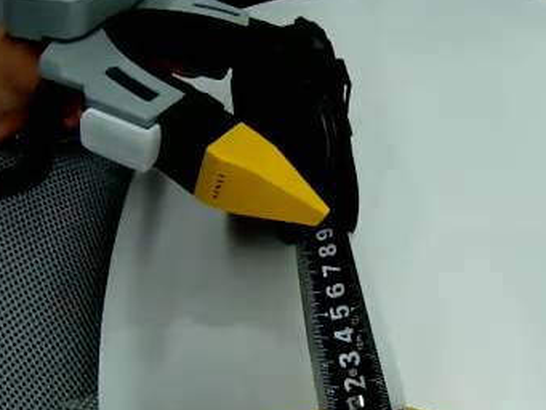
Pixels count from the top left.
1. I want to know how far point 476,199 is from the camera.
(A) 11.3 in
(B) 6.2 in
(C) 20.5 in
(B)
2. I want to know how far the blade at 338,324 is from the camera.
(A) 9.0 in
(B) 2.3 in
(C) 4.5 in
(C)
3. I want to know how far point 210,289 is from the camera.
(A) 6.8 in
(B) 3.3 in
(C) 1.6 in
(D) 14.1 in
(A)
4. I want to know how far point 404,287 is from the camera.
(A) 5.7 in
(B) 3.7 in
(A)
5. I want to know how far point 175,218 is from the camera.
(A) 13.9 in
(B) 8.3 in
(B)
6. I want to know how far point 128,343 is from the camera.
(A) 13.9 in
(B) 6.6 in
(B)
